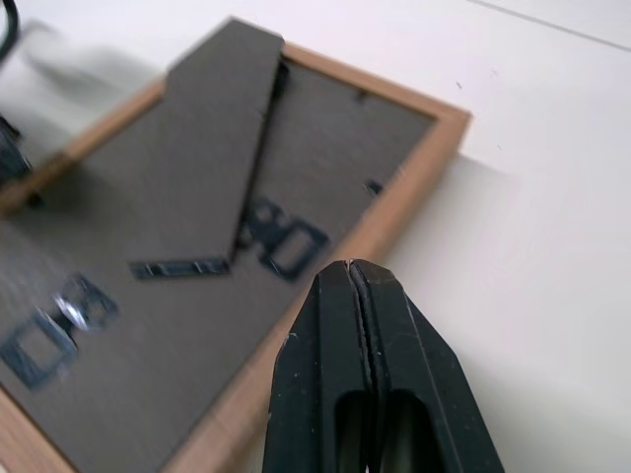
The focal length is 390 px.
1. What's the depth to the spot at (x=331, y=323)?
6.8 cm
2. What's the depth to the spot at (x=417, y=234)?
16.0 cm
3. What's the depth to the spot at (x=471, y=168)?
17.7 cm
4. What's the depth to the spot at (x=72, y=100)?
21.6 cm
